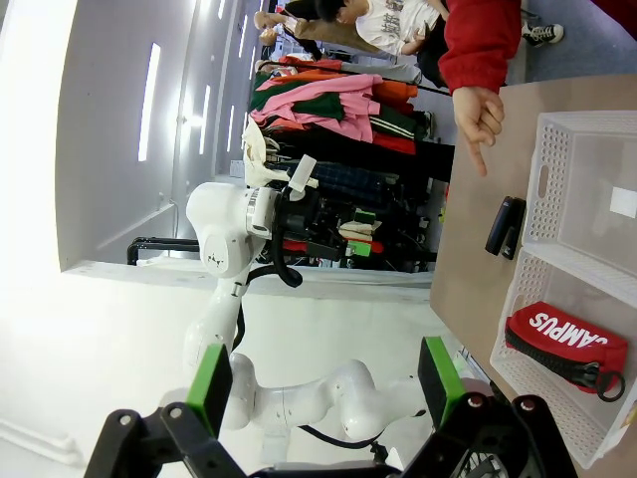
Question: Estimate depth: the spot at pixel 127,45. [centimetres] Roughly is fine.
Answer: 207

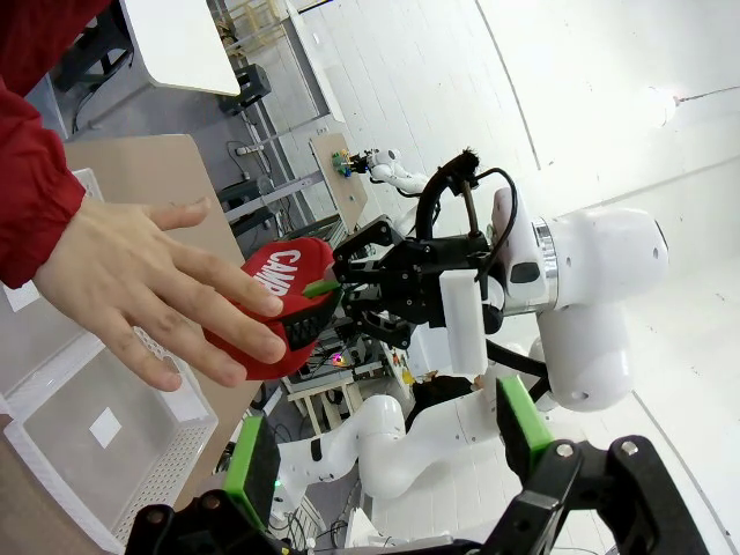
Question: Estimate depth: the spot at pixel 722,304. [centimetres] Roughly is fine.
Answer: 308

